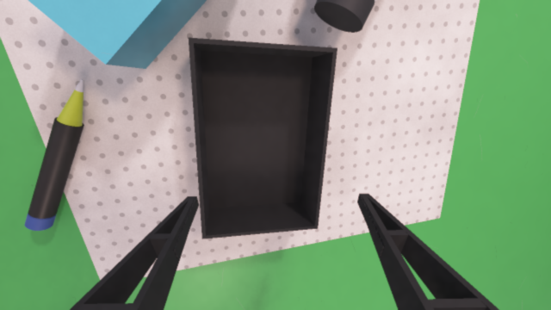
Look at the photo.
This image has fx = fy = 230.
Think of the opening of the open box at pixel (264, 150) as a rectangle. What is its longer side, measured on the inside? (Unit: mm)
111 mm
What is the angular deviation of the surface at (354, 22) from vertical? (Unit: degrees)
0 deg
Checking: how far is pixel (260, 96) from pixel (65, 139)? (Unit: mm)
119 mm
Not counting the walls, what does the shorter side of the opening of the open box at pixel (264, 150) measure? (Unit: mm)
73 mm
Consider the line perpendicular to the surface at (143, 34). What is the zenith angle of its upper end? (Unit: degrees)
90 deg
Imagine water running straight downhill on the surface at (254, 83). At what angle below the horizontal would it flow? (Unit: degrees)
0 deg
